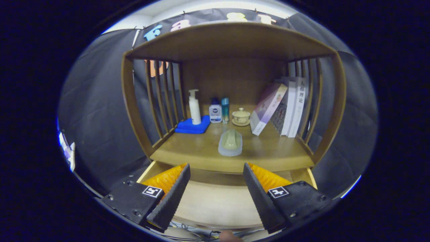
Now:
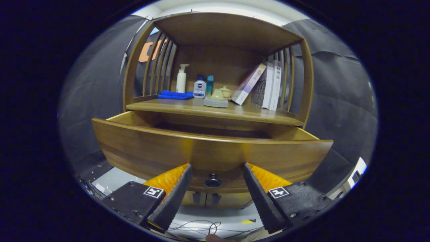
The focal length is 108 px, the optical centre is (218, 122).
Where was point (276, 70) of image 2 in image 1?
[299, 91]
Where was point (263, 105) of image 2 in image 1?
[282, 132]
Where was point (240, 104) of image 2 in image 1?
[257, 135]
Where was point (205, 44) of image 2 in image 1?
[210, 58]
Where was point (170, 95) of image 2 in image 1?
[187, 129]
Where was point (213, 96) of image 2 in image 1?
[227, 145]
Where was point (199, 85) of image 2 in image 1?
[214, 110]
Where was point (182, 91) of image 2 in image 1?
[198, 120]
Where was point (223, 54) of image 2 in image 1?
[234, 67]
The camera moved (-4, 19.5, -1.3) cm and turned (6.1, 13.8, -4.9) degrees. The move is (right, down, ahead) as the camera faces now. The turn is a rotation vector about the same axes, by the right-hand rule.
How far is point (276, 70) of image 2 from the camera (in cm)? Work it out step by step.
Match in image 1: (299, 91)
Lens distortion: too large to triangulate
Estimated depth ≈ 37.0 cm
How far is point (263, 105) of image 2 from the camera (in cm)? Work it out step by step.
Match in image 1: (282, 132)
Lens distortion: too large to triangulate
Estimated depth ≈ 43.7 cm
